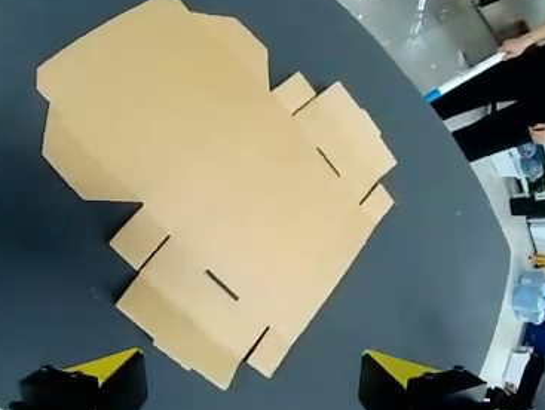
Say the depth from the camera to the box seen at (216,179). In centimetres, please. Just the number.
30.0

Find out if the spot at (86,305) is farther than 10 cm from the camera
Yes.

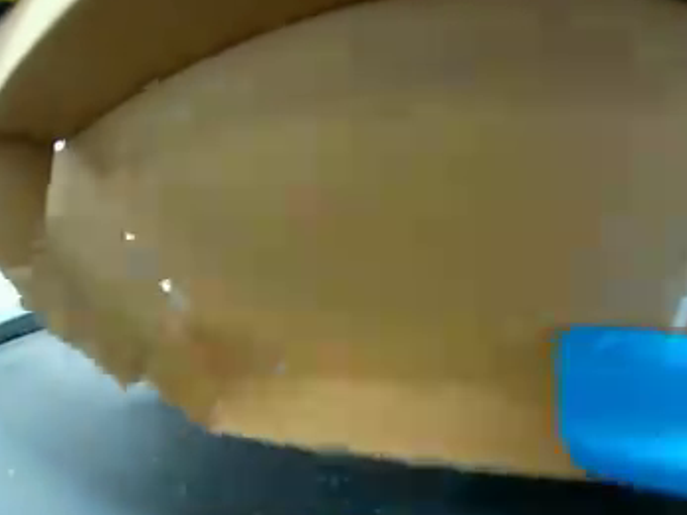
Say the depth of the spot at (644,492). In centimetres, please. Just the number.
10.1

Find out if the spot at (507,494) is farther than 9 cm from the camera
Yes.

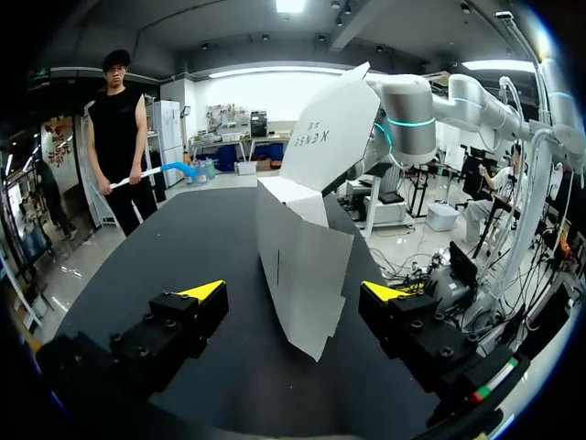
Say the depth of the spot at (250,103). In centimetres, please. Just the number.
416.4

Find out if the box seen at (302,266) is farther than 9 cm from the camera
Yes.

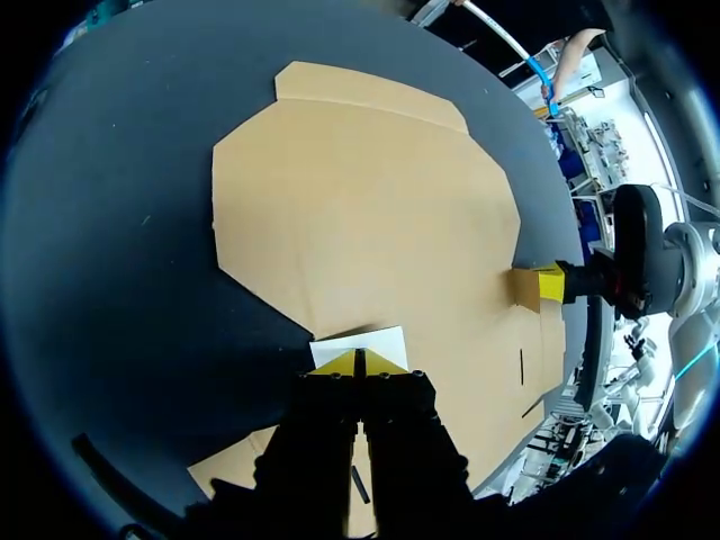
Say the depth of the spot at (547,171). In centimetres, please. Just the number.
34.0

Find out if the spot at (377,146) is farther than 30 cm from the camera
No.

